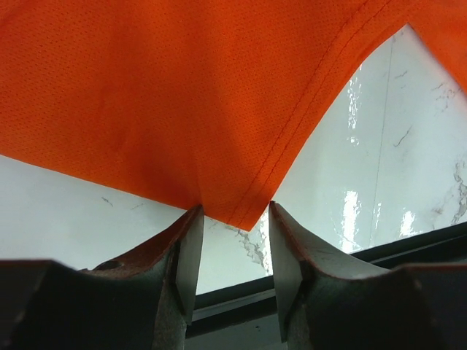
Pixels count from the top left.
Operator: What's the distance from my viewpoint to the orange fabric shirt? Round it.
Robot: 5 in or so.
